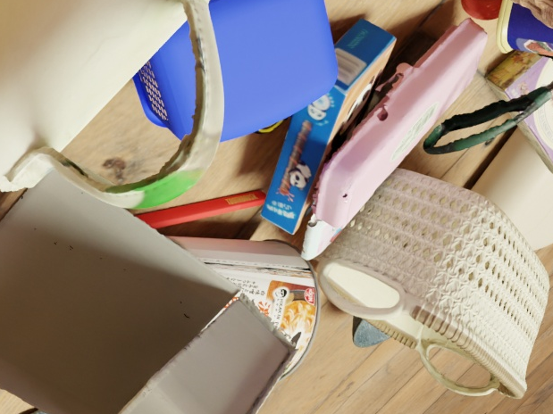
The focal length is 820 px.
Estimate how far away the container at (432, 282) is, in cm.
76.5
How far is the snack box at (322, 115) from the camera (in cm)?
61.5
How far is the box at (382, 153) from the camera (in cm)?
65.8
